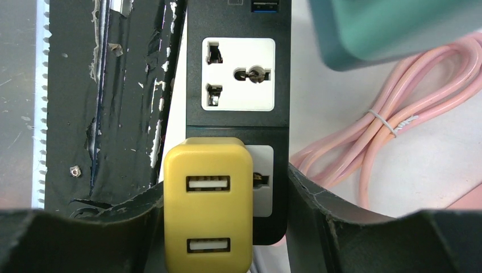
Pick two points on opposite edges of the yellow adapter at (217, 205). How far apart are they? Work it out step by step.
True span ≈ 2.5 cm
Endpoints: (163, 205), (252, 205)
Apparent span = 252 - 163 = 89 px
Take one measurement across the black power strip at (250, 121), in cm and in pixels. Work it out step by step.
True span ≈ 4.7 cm
Endpoints: (186, 121), (288, 122)
Apparent span = sqrt((288 - 186)^2 + (122 - 121)^2) = 102 px
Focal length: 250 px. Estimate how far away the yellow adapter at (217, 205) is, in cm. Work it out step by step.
Distance = focal length * true span / apparent span = 250 * 2.5 / 89 = 7.0 cm
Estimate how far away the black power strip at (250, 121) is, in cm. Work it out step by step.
Distance = focal length * true span / apparent span = 250 * 4.7 / 102 = 11.5 cm
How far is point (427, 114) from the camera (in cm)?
17.5
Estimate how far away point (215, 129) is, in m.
0.11
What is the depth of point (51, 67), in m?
0.23
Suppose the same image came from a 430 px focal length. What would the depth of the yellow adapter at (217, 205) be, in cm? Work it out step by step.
Distance = focal length * true span / apparent span = 430 * 2.5 / 89 = 12.1 cm
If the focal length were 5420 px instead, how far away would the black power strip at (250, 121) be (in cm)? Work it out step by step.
Distance = focal length * true span / apparent span = 5420 * 4.7 / 102 = 249.7 cm
